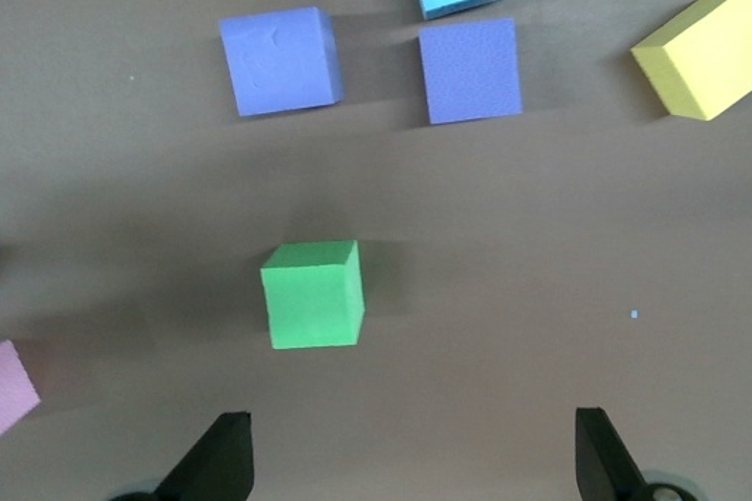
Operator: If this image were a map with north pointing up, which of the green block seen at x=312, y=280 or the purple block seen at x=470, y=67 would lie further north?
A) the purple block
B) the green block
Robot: A)
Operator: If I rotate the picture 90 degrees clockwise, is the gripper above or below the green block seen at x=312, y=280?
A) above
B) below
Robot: B)
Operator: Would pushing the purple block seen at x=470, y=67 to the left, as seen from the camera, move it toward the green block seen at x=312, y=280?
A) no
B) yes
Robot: B)
